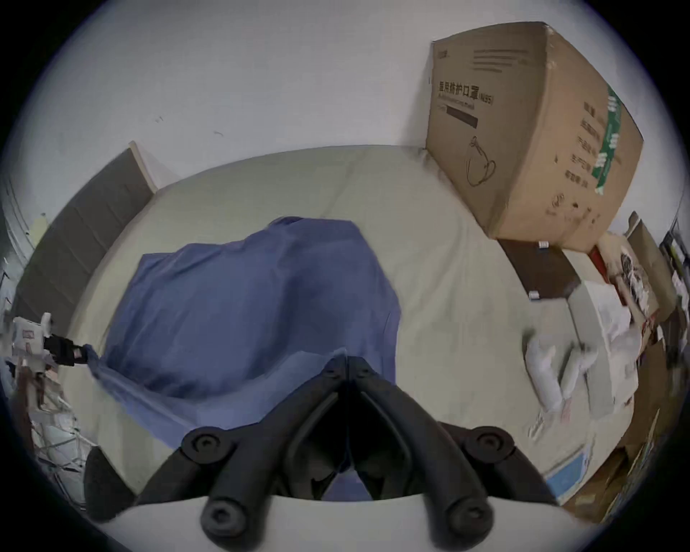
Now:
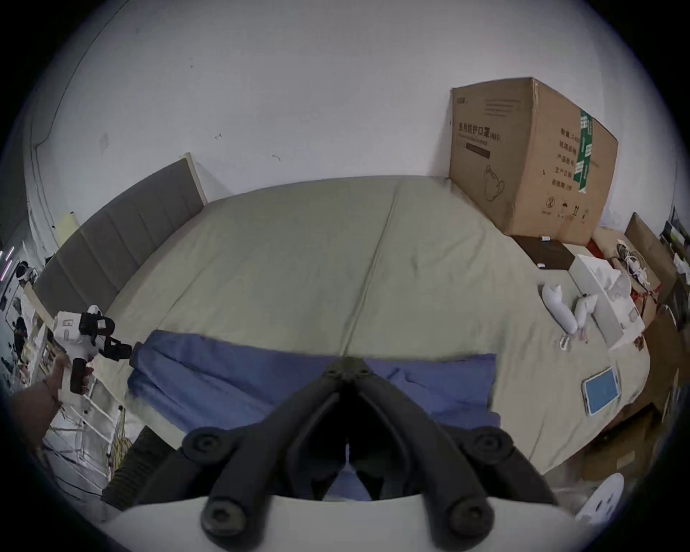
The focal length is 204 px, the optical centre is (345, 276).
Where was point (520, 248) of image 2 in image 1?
[509, 263]
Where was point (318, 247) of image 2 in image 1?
[226, 262]
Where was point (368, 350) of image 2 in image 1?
hidden
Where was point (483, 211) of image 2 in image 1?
[463, 198]
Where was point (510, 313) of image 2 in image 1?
[469, 386]
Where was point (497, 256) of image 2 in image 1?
[471, 278]
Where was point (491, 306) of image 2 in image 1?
[441, 376]
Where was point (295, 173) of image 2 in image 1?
[241, 149]
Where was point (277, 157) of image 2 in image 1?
[219, 133]
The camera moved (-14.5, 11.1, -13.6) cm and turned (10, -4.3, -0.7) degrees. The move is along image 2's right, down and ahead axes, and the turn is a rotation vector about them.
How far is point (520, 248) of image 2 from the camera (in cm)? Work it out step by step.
Match in image 1: (509, 263)
Lens distortion: too large to triangulate
Depth by eye ≈ 44.5 cm
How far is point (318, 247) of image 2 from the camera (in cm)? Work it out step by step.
Match in image 1: (226, 262)
Lens distortion: too large to triangulate
Depth by eye ≈ 52.1 cm
